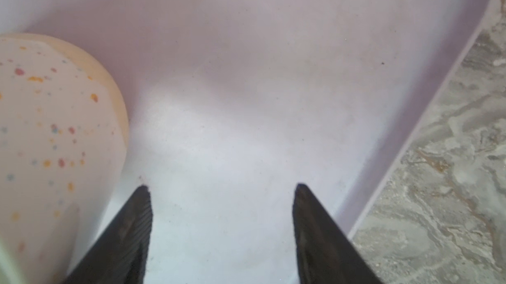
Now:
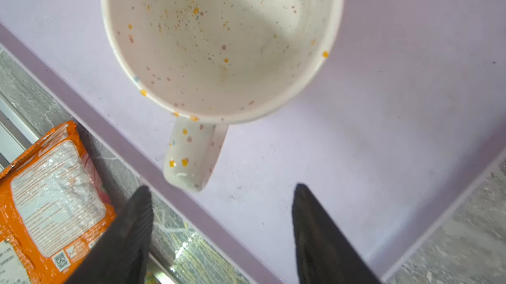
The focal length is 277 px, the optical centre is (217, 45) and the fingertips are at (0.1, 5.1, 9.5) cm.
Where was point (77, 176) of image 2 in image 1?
out of view
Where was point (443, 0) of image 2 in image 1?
[327, 7]
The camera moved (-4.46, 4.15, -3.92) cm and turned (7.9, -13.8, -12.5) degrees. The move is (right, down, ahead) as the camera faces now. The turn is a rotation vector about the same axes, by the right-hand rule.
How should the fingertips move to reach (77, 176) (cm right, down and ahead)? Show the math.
Same point in image 1: out of view, so can't triangulate
Depth by eye ~ 20.9 cm
Right of the camera ~ -10.6 cm
Down from the camera ~ 9.3 cm
From the fingertips = (right, down, depth) - fingertips = (-10.6, 9.3, 20.9) - (0.1, 5.1, 9.5) = (-10.7, 4.2, 11.4) cm
Between the fingers? no
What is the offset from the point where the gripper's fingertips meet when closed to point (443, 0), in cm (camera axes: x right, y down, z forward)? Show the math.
Same point in image 1: (327, 7)
Lens distortion: small
Corrected for the turn = (327, 7) rotated by (-7.9, 13.8, 12.5) degrees = (416, 79)
Disparity in y = 79 - 0 = 79 px
Pixels from centre = 79 - 45 = 34 px
Depth = (focal length * move down - pixels from centre * move ahead) / disparity = (277 * 4.15 - 34 * (-3.92)) / 79 = (1149.55 - (-133.28)) / 79 = 1282.83 / 79 = 16.2 cm
Right of the camera ~ 13.2 cm
Down from the camera ~ -2.4 cm
From the fingertips = (right, down, depth) - fingertips = (13.2, -2.4, 16.2) - (0.1, 5.1, 9.5) = (13.1, -7.5, 6.7) cm
Between the fingers? no
